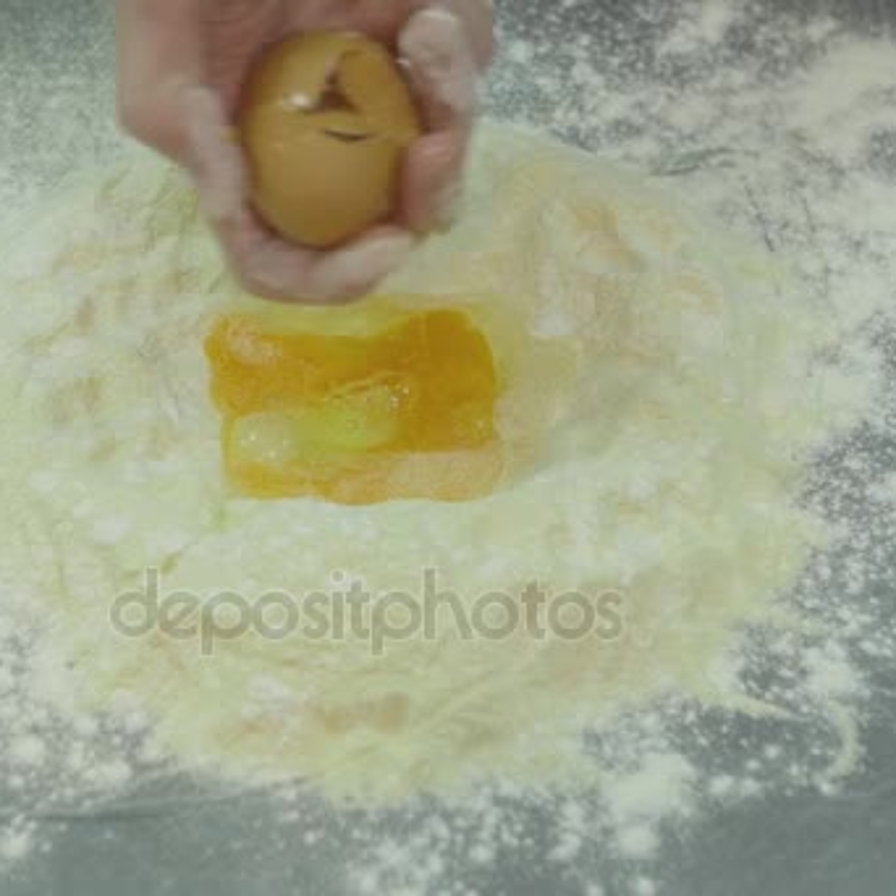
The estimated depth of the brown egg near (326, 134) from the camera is 60cm.
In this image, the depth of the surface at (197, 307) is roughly 67cm.
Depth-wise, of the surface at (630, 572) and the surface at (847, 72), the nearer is the surface at (630, 572).
